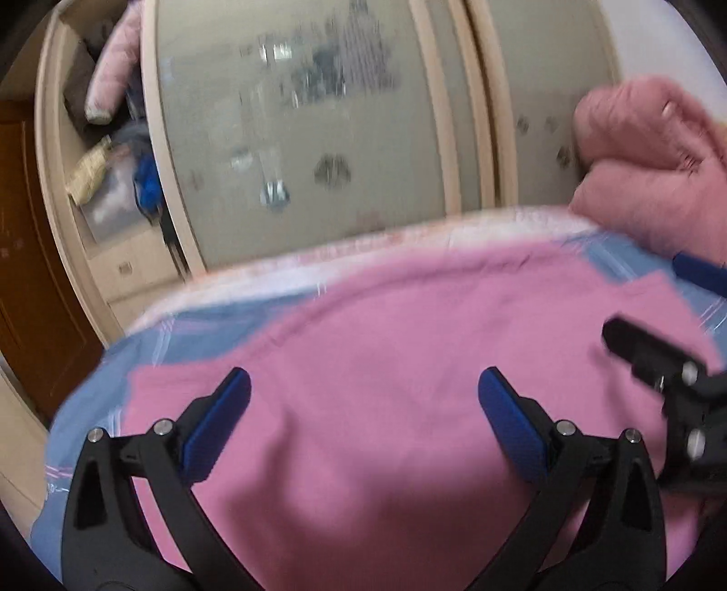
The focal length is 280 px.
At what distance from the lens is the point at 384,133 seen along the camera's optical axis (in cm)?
63.7

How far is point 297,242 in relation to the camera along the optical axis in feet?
2.41

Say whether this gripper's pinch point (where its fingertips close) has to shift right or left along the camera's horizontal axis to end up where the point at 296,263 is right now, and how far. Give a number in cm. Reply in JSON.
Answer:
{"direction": "left", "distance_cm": 15.2}

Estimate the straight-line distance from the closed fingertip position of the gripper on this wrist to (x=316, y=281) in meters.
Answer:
0.39

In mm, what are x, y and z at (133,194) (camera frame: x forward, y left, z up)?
(593, 700, 285)

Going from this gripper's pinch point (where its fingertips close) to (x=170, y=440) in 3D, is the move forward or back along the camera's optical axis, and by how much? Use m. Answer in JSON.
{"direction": "back", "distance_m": 0.072}

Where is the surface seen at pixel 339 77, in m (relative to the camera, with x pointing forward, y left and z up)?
(0.544, 0.063, 0.524)

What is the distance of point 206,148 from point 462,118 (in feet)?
2.30

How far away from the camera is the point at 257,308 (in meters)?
0.45

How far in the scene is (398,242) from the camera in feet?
2.04

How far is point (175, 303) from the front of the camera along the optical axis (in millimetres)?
504

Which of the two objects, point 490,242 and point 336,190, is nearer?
point 490,242

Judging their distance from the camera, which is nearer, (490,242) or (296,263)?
(490,242)

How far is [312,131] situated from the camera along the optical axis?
1.981ft

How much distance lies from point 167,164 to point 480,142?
2.879 ft

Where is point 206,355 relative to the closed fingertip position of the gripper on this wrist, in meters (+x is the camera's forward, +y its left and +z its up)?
(0.211, 0.224, -0.059)

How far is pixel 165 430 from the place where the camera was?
0.06m

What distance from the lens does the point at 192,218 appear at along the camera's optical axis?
635 mm

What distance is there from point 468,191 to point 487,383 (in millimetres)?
785

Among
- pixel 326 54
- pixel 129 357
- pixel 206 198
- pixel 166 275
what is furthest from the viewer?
pixel 166 275

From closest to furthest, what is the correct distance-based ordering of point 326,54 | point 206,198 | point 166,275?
point 326,54 < point 206,198 < point 166,275

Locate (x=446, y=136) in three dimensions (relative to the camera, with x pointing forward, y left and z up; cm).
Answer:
(65.3, -22.3, 41.4)

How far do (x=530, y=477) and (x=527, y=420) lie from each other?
20 mm

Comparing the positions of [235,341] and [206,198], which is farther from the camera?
[206,198]

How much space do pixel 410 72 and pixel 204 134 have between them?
21.71 inches

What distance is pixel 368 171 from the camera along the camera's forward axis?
679 mm

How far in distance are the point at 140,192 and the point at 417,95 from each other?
0.81 m
